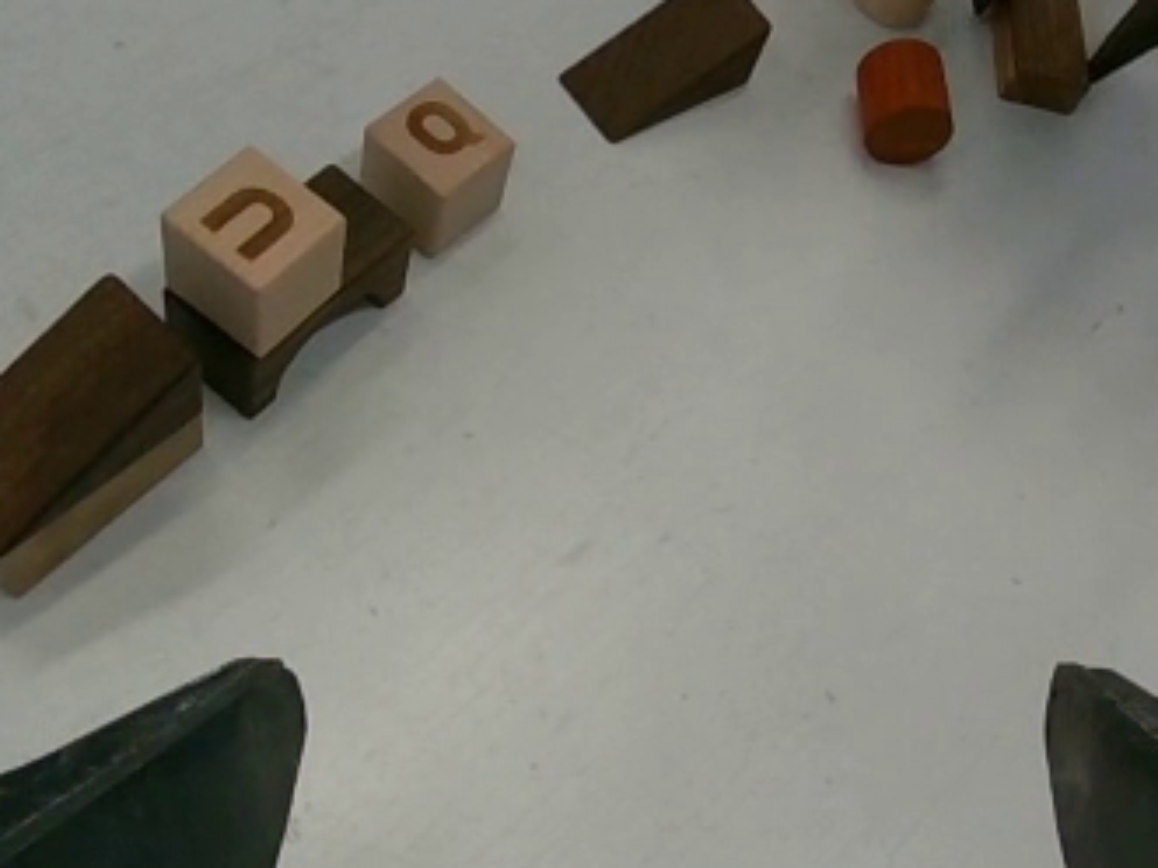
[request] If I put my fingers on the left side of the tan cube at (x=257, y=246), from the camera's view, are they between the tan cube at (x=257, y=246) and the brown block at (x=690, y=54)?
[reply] No
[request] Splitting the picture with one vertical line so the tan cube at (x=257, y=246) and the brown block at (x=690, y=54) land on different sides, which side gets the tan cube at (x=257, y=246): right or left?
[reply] Left
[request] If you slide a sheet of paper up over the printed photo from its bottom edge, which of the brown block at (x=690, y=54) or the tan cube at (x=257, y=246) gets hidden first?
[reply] The tan cube
